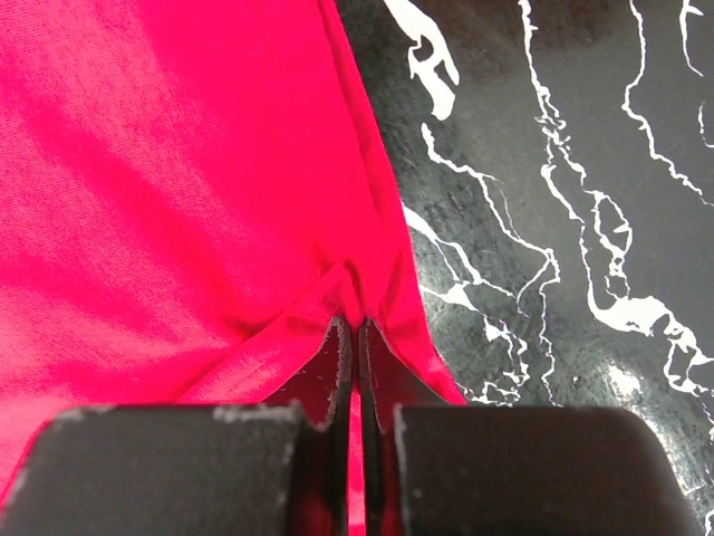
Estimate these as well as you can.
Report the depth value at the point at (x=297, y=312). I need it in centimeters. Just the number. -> 14.1
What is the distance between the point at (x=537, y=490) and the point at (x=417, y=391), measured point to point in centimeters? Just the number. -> 5.7
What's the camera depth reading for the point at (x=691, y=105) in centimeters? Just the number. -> 14.5
